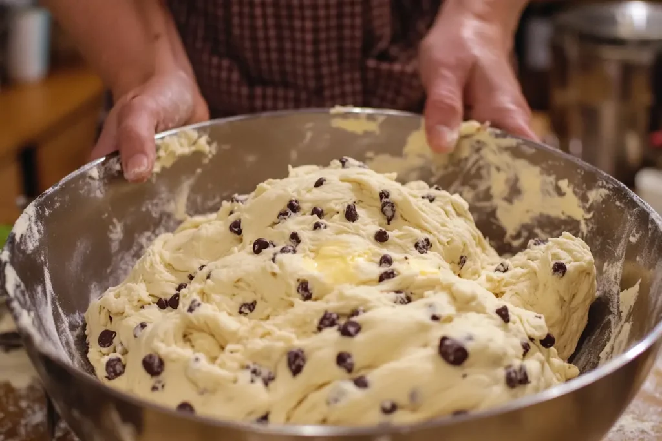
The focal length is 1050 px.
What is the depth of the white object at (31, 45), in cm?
145.6
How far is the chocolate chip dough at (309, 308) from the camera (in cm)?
58.7
